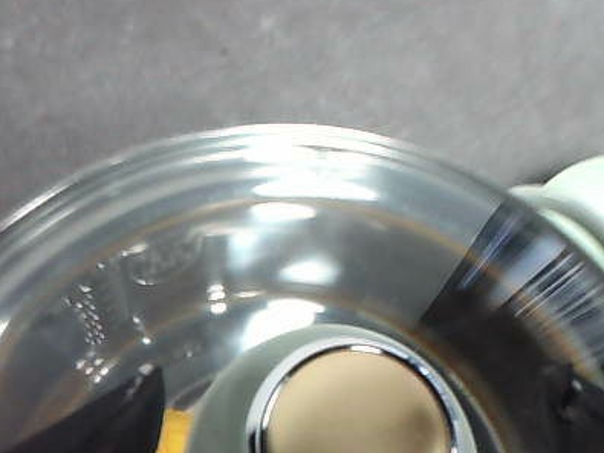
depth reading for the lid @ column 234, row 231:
248 mm
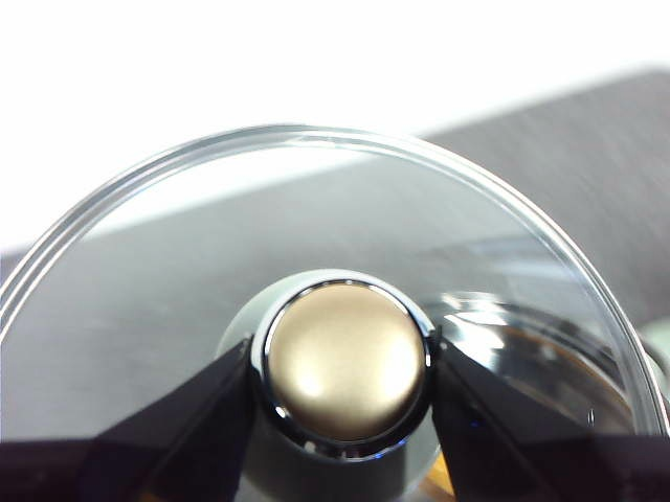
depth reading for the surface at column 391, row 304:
113 mm
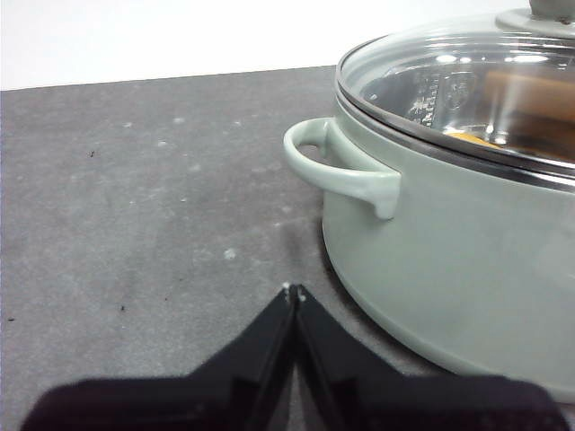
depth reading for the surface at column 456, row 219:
169 mm
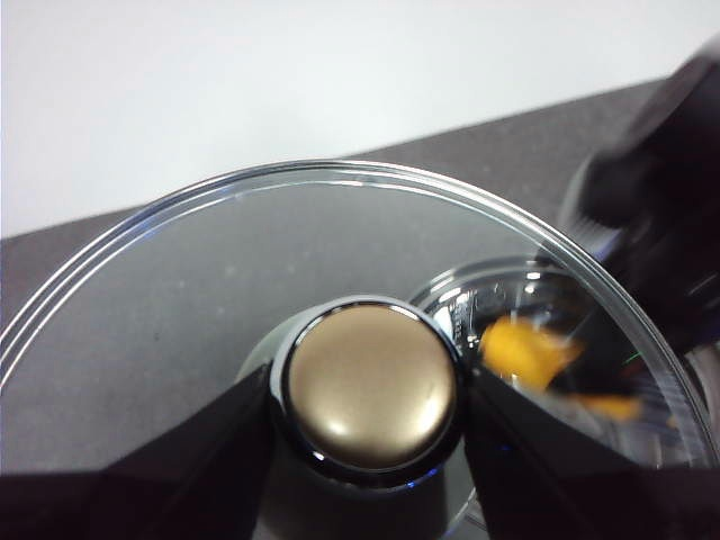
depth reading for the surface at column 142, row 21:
617 mm
